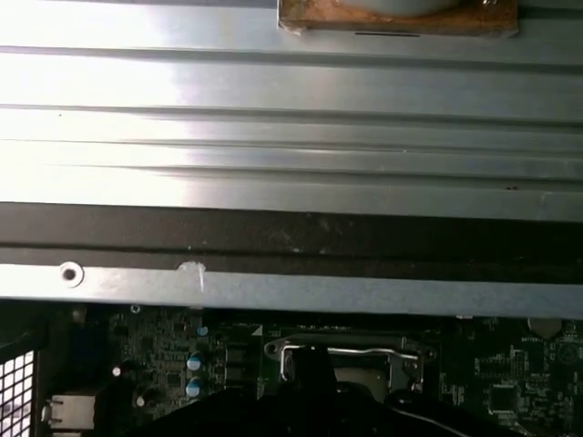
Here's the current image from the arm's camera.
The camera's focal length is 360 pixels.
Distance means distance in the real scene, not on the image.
Q1. Based on this photo, what's the distance between the point at (315,170) and the point at (422,23)?
A1. ~4.7 inches

Q2. For this image, is the camera closer to the point at (48,100) or not, when compared with the point at (88,220)? True or false?
A2. False

Q3. How far is the point at (315,170) from me, looking through this camera?
A3. ~9.6 inches

Q4. Nearer to camera: the point at (249,303), or the point at (175,95)?
A4. The point at (249,303)

Q5. Depth of the point at (422,23) from the viewer?
A5. ~9.3 inches

